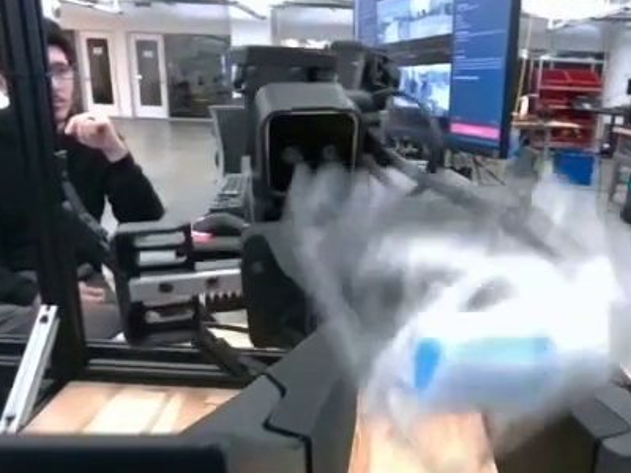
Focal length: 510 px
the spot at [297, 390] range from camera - 7.1cm
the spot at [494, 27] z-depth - 84.4cm
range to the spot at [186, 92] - 521.1cm
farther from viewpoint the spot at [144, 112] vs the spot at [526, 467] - the spot at [144, 112]
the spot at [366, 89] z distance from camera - 48.7cm
